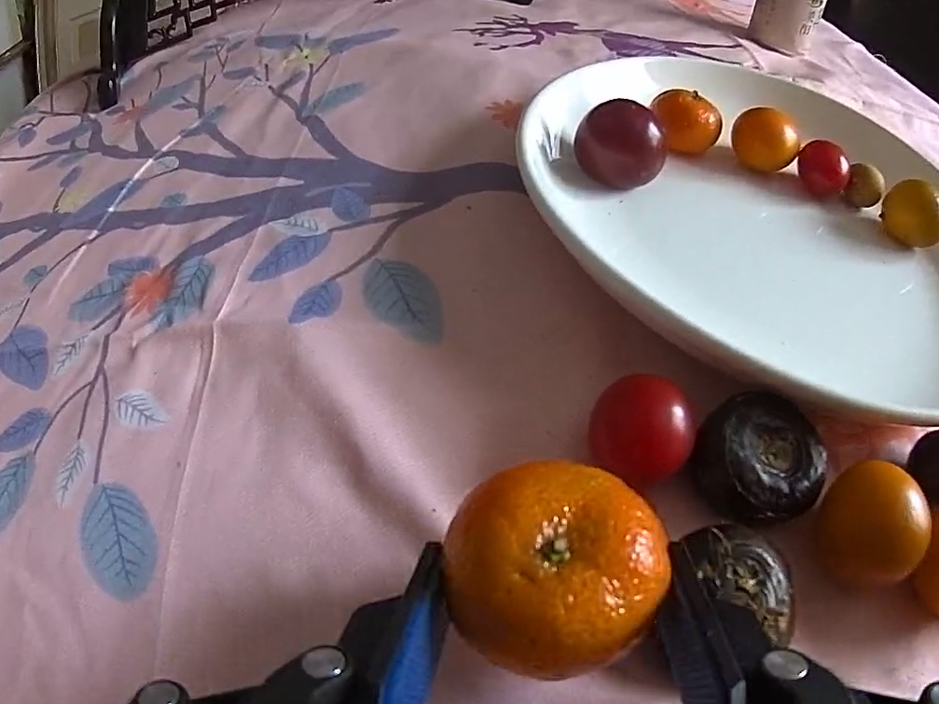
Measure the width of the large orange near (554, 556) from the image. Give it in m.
0.043 m.
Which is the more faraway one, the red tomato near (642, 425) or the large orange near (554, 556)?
The red tomato.
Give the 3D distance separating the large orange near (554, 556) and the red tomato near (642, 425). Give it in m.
0.061 m.
